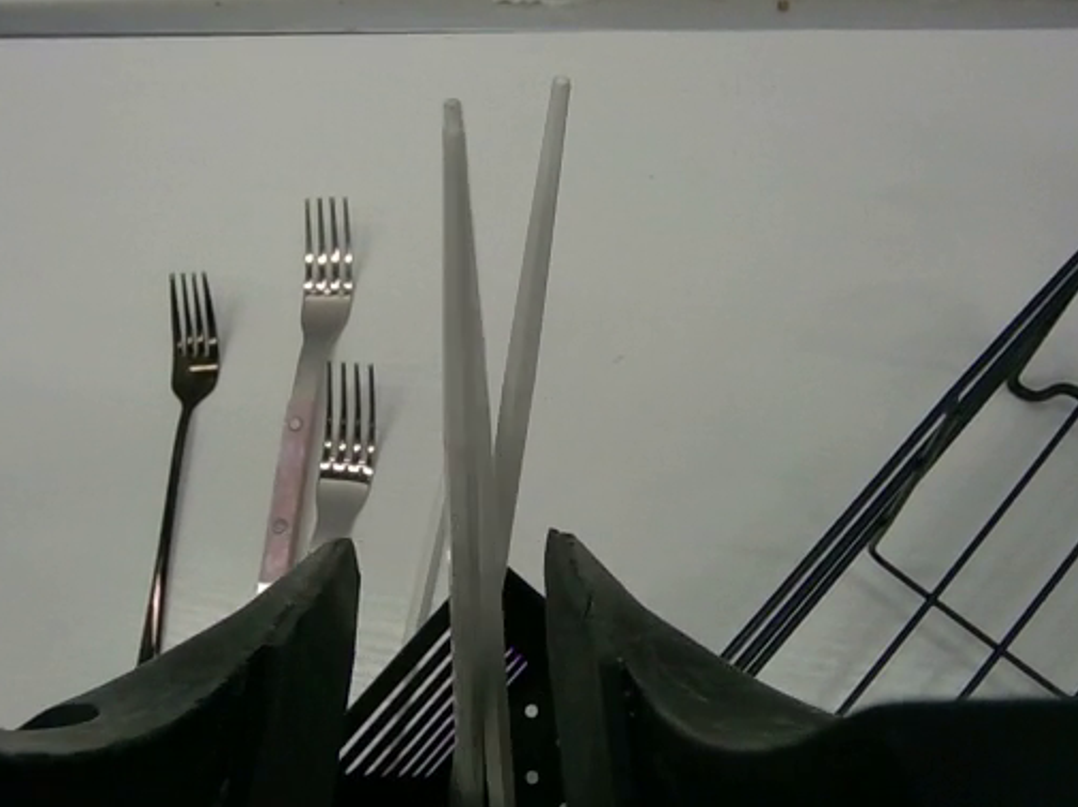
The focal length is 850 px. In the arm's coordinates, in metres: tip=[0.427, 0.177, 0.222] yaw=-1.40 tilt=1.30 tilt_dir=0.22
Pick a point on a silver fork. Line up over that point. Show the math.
Silver fork: pixel (327, 299)
Spot straight below the gripper: (564, 699)
Gap right in the picture ≈ -0.101 m
Gap up in the picture ≈ 0.185 m
Picture right, in the arm's axes = (cos(yaw), sin(yaw)) = (cos(-1.40), sin(-1.40)) = (0.170, -0.985)
Picture up, in the arm's axes = (-sin(yaw), cos(yaw)) = (0.985, 0.170)
Move = gap right · picture right + gap up · picture up = -0.101 · (0.170, -0.985) + 0.185 · (0.985, 0.170) = (0.165, 0.131) m
Goal = tip + move = (0.427, 0.177) + (0.165, 0.131) = (0.592, 0.308) m
Length of the move = √(0.165² + 0.131²) = 0.211 m
Lined up already (within 0.02 m)? 0.211 ≥ 0.02, so no
